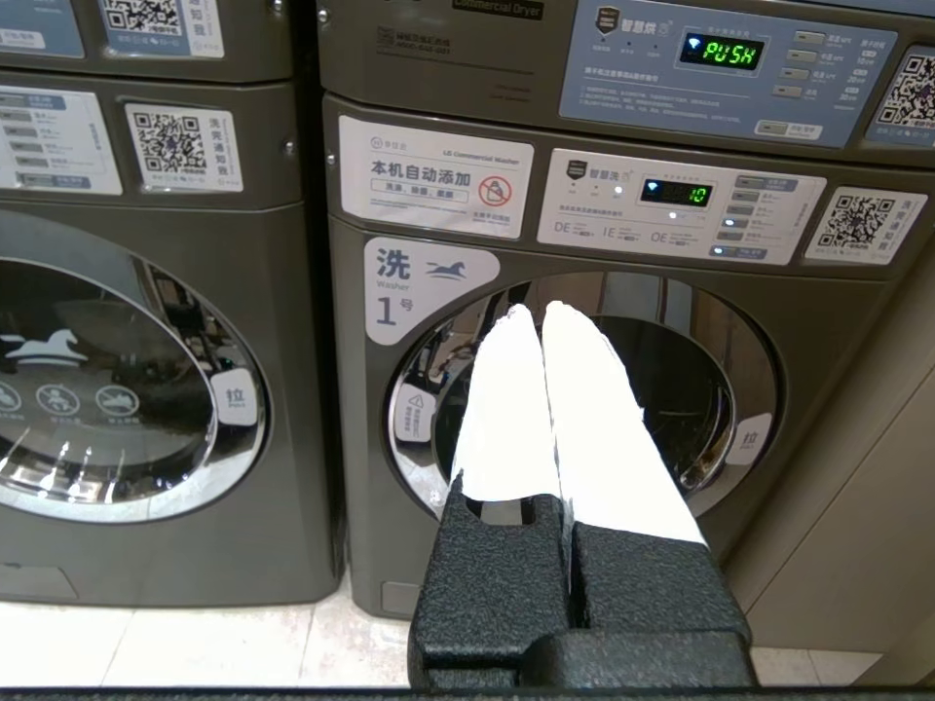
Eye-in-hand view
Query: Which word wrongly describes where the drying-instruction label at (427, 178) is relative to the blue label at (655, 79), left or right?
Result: right
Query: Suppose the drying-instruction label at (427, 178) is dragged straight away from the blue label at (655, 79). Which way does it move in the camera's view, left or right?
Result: left
